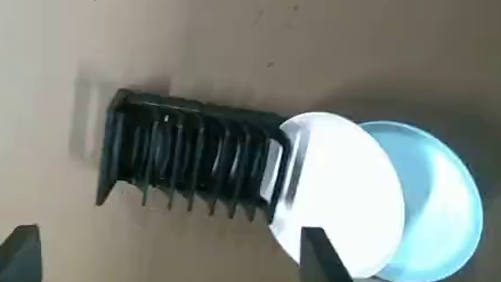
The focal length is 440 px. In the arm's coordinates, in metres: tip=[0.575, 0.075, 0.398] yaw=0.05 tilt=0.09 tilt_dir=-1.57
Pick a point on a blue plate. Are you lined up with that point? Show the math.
Blue plate: pixel (443, 206)
Going straight down, the gripper lands at: (192, 55)
Gap right in the image ≈ 0.275 m
Gap up in the image ≈ -0.158 m
Image right, in the arm's axes = (cos(yaw), sin(yaw)) = (cos(0.05), sin(0.05)) = (0.999, 0.050)
Image up, in the arm's axes = (-sin(yaw), cos(yaw)) = (-0.050, 0.999)
Move = gap right × image right + gap up × image up = 0.275 × (0.999, 0.050) + (-0.158) × (-0.050, 0.999) = (0.283, -0.144) m
Target = tip + move = (0.575, 0.075) + (0.283, -0.144) = (0.858, -0.069) m
Distance to move = √(0.283² + (-0.144)²) = 0.318 m
Lined up (within 0.02 m)? 0.318 ≥ 0.02, so no
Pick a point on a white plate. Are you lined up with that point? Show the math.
White plate: pixel (341, 188)
Going straight down, the gripper lands at: (192, 55)
Gap right in the image ≈ 0.170 m
Gap up in the image ≈ -0.148 m
Image right, in the arm's axes = (cos(yaw), sin(yaw)) = (cos(0.05), sin(0.05)) = (0.999, 0.050)
Image up, in the arm's axes = (-sin(yaw), cos(yaw)) = (-0.050, 0.999)
Move = gap right × image right + gap up × image up = 0.170 × (0.999, 0.050) + (-0.148) × (-0.050, 0.999) = (0.177, -0.139) m
Target = tip + move = (0.575, 0.075) + (0.177, -0.139) = (0.752, -0.064) m
Distance to move = √(0.177² + (-0.139)²) = 0.225 m
Lined up (within 0.02 m)? 0.225 ≥ 0.02, so no
